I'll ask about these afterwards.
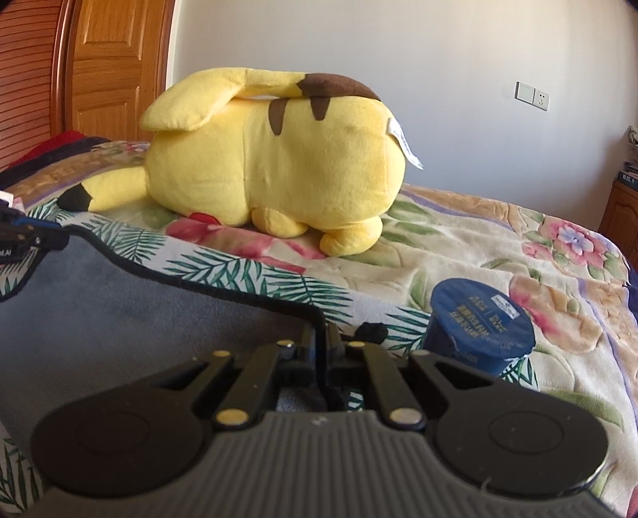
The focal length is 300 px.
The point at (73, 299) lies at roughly 6.4 in from the camera.
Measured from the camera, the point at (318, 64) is 44.3 in away.
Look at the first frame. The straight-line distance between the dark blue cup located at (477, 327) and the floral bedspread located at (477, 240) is 13.8 in.
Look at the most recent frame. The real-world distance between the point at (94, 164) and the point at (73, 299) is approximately 21.4 in.
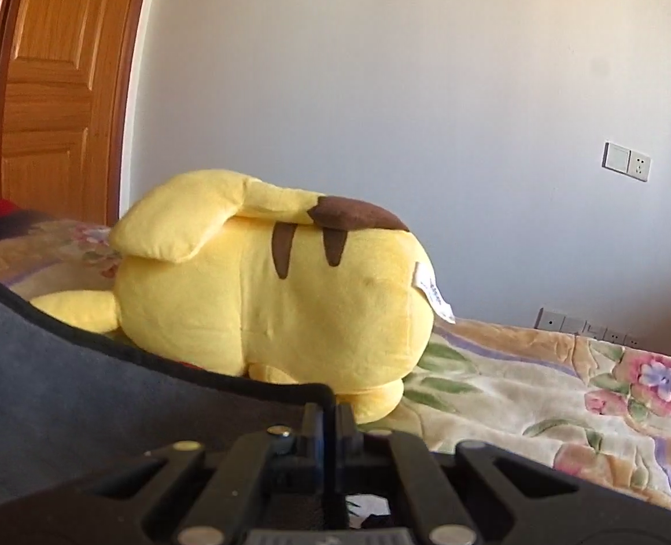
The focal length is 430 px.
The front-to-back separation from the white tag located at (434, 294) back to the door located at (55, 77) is 30.2 in.
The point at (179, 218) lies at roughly 16.7 in from the camera.
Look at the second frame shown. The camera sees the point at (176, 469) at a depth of 2.8 in.
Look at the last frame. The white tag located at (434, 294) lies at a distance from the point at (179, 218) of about 10.8 in.
